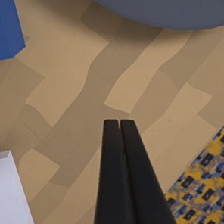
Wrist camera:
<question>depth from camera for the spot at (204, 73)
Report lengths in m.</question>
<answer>0.177</answer>
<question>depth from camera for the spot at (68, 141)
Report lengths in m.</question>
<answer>0.179</answer>
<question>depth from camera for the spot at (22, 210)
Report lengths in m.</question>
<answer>0.183</answer>
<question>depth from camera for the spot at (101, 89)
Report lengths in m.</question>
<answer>0.169</answer>
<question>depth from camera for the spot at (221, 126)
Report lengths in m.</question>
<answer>0.197</answer>
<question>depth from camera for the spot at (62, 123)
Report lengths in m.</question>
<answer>0.173</answer>
